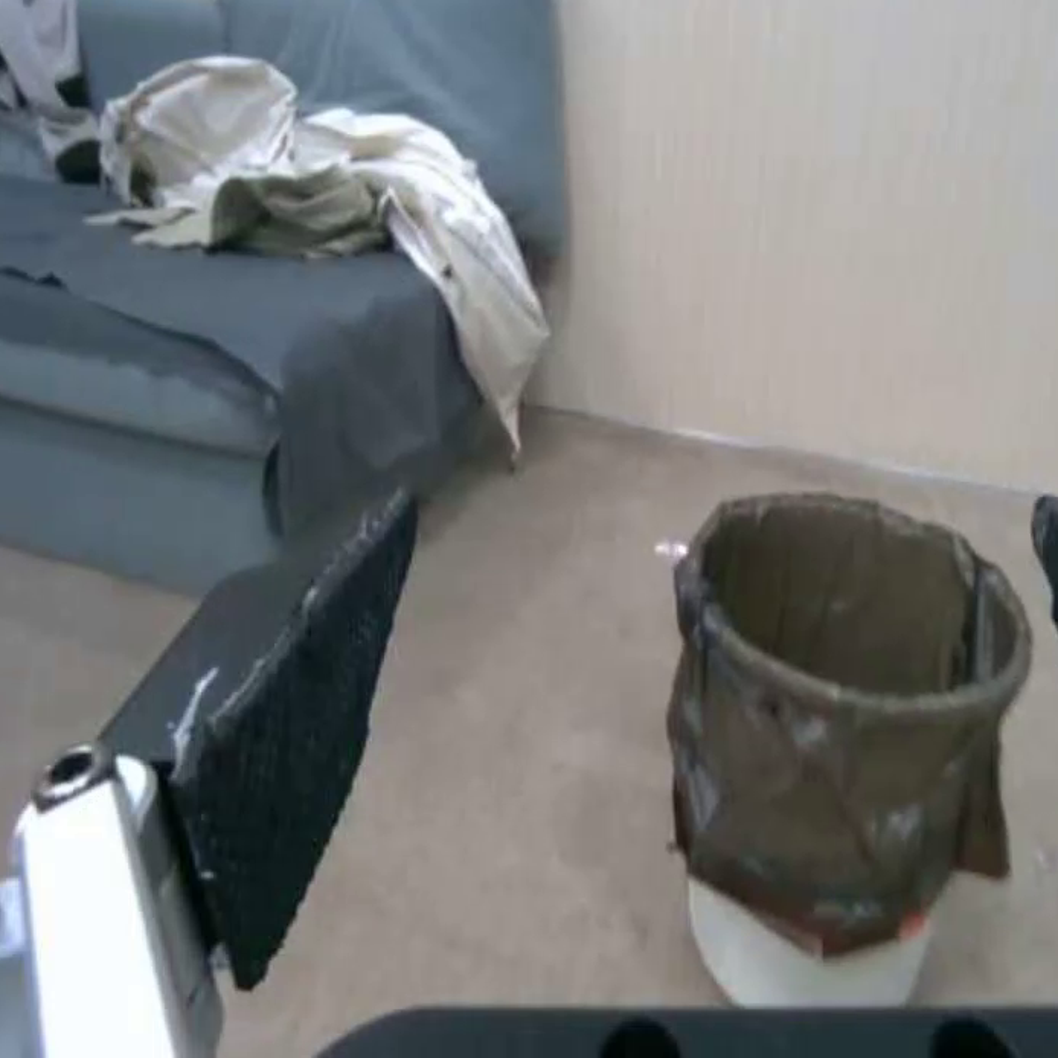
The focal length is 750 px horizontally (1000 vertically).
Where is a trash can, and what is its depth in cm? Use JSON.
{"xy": [840, 737], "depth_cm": 44.8}
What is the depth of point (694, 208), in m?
1.394
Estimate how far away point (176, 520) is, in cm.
88.1
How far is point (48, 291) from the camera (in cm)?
82.8
